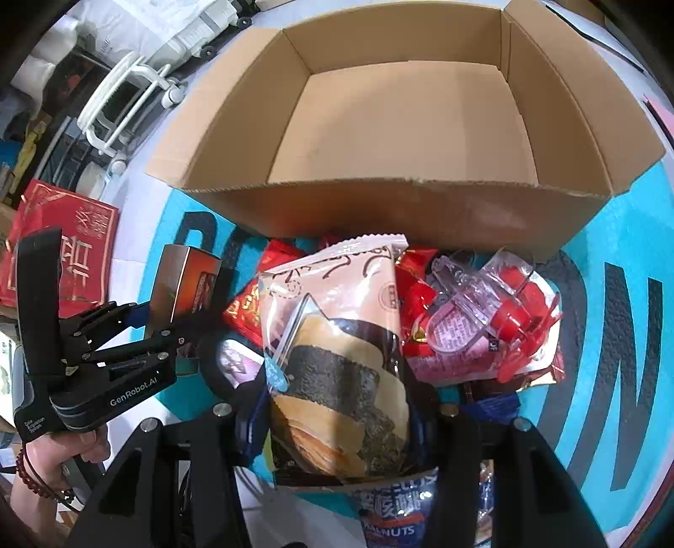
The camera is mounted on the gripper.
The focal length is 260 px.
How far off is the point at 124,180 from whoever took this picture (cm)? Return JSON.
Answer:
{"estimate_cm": 45.1}
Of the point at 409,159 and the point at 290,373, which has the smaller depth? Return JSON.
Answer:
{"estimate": "point at 290,373"}
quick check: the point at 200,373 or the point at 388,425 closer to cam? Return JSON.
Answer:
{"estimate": "point at 388,425"}
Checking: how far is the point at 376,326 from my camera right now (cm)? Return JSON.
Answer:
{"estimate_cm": 8.6}
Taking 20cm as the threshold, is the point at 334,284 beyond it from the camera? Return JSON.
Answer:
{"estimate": false}
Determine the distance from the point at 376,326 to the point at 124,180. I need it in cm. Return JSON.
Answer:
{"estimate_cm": 72.3}
